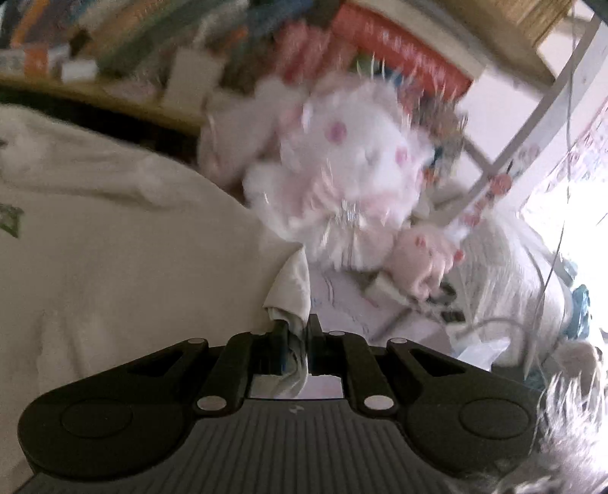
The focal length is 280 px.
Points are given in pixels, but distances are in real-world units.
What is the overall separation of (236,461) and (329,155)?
0.21 meters

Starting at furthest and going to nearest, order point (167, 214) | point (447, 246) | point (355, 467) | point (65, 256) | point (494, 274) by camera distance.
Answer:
point (494, 274), point (447, 246), point (167, 214), point (65, 256), point (355, 467)

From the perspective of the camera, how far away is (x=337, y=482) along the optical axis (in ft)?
0.11

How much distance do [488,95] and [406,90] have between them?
165 millimetres

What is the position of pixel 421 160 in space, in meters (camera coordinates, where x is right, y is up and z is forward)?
(0.116, 0.087, 0.235)

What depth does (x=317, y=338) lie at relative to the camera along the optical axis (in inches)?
3.82

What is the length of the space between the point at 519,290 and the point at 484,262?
16.3 centimetres

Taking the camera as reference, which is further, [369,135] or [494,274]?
[494,274]

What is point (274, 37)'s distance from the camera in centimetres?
25.6

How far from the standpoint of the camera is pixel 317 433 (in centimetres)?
4.7

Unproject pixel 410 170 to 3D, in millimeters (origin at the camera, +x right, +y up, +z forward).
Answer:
(103, 75, 235)

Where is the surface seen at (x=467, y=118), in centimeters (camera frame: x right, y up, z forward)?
(22.6, 17.8, 29.4)

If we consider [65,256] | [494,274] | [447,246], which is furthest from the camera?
[494,274]

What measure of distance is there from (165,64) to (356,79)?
24.5 cm

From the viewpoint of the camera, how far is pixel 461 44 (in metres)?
0.24

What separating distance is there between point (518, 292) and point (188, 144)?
0.74 m

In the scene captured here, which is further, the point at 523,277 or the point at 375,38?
the point at 523,277

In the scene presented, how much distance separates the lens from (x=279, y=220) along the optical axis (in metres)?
0.22

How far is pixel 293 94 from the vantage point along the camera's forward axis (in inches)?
8.85

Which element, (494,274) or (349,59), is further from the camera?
(494,274)

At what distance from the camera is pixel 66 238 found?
0.16m

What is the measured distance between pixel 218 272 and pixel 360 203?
0.427 feet

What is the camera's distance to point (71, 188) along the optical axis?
6.96 inches
